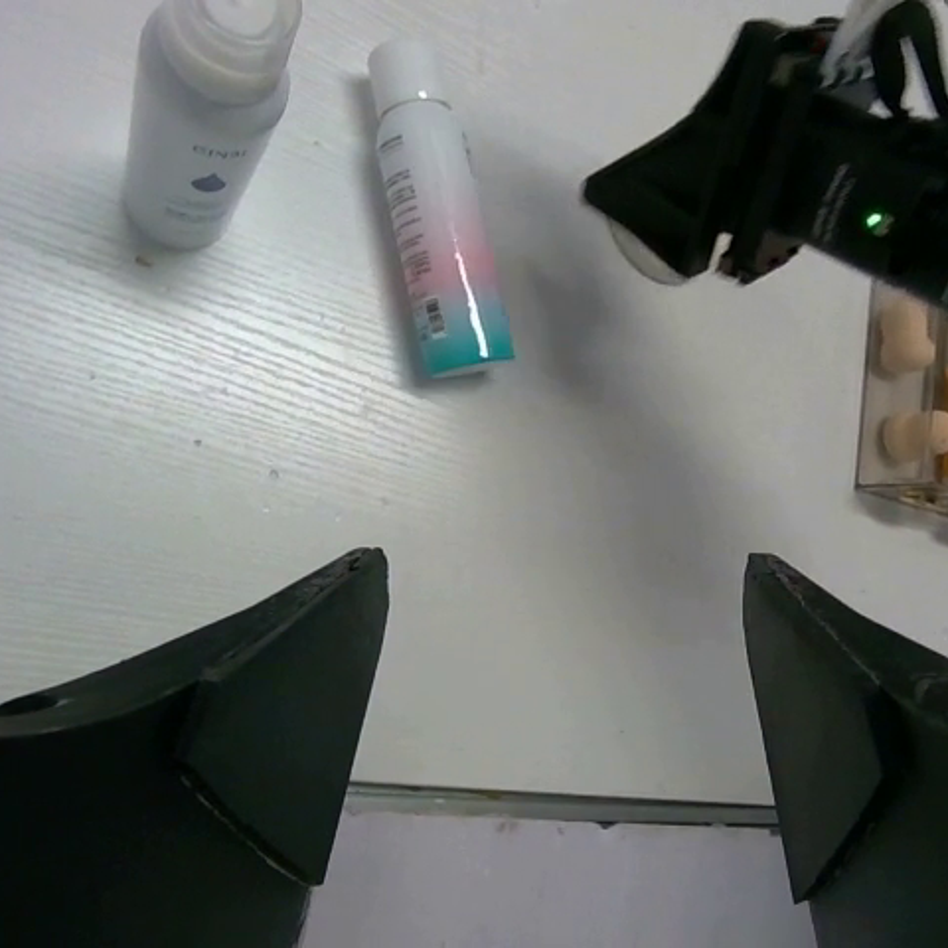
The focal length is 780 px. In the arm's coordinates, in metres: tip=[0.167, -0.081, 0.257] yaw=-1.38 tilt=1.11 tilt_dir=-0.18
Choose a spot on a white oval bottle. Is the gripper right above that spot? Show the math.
White oval bottle: at (212, 79)
Going straight down, the gripper lands at: (261, 565)
Error right in the picture ≈ -0.051 m
Error up in the picture ≈ 0.140 m
Picture right, in the arm's axes = (cos(yaw), sin(yaw)) = (cos(-1.38), sin(-1.38)) = (0.190, -0.982)
Picture up, in the arm's axes = (-sin(yaw), cos(yaw)) = (0.982, 0.190)
Move = error right * picture right + error up * picture up = -0.051 * (0.190, -0.982) + 0.140 * (0.982, 0.190) = (0.128, 0.077) m
Target = tip + move = (0.167, -0.081) + (0.128, 0.077) = (0.295, -0.004) m
Distance to move = sqrt(0.128^2 + 0.077^2) = 0.149 m
Lined up (within 0.02 m)? 0.149 >= 0.02, so no
